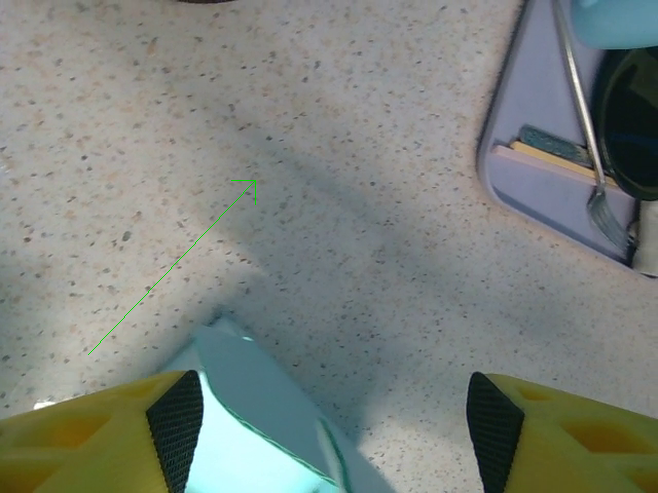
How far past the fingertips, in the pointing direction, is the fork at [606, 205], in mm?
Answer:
281 mm
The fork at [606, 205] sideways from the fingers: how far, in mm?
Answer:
251 mm to the right
